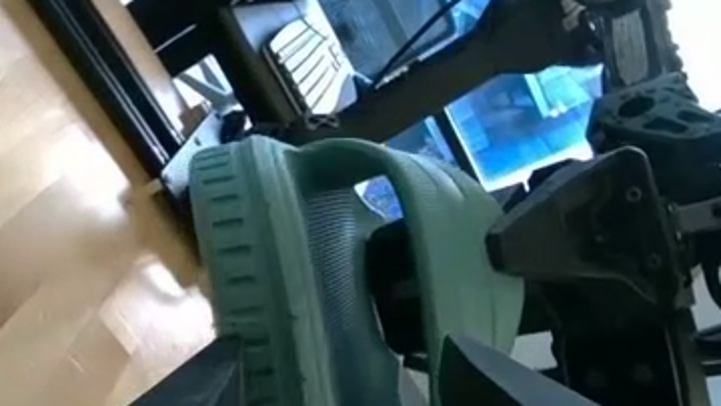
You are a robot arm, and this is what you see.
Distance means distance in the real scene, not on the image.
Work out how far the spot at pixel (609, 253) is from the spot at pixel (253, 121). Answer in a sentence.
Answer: I'd say 0.707 metres.
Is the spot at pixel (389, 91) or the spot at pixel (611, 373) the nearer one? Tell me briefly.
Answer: Should be the spot at pixel (611, 373).
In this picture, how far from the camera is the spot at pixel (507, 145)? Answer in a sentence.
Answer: I'd say 3.547 metres.
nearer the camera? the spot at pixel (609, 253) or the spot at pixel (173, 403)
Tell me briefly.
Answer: Looks like the spot at pixel (173, 403).
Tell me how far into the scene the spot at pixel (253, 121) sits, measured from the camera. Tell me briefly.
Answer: Somewhere near 0.906 metres.
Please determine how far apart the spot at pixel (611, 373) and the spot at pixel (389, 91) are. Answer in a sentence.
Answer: I'd say 0.381 metres.
